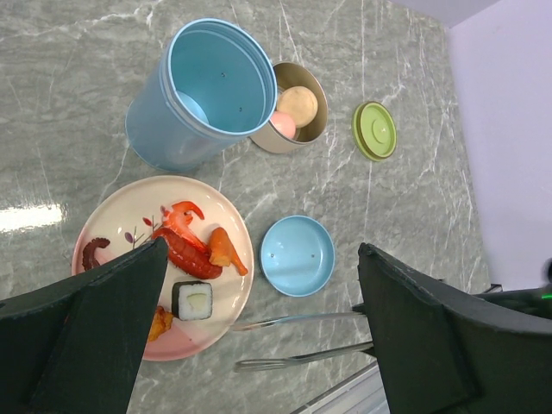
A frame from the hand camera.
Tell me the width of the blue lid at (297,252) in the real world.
About 108 mm.

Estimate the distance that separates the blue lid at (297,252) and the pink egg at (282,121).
About 188 mm.

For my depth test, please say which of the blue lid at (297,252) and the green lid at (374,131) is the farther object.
The green lid.

